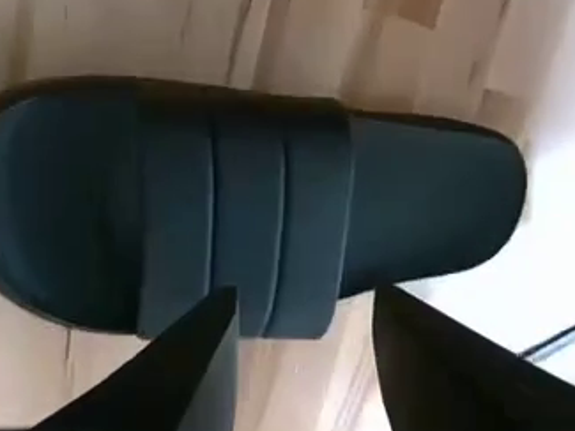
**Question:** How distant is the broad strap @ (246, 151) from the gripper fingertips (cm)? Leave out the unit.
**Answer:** 9.4

